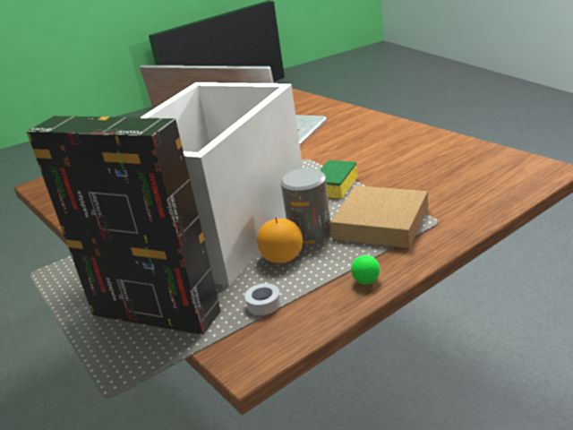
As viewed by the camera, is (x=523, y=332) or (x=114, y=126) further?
(x=523, y=332)

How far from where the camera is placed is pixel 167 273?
848mm

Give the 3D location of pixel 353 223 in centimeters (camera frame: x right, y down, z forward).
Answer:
(10.8, 1.4, 102.6)

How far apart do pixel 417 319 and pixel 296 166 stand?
3.086 feet

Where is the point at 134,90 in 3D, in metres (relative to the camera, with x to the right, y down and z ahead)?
(-0.957, -0.782, 3.989)

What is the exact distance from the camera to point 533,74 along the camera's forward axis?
11.503ft

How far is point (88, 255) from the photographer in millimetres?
894

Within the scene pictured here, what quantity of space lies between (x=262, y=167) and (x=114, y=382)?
0.412 m

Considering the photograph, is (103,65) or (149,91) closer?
(149,91)

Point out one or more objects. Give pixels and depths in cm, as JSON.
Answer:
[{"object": "can", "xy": [307, 203], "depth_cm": 101.1}, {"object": "ball", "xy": [365, 270], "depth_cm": 91.6}]

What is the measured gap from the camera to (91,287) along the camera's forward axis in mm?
927

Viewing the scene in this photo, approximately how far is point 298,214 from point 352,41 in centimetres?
379.0

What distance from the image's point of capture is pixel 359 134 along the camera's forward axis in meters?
1.436

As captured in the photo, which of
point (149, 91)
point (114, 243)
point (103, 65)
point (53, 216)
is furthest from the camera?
point (103, 65)

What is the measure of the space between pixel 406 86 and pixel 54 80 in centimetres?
209.0

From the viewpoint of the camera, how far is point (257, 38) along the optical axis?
13.083ft

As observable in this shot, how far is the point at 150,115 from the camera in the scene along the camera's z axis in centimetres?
106.1

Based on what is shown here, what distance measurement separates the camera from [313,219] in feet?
3.368
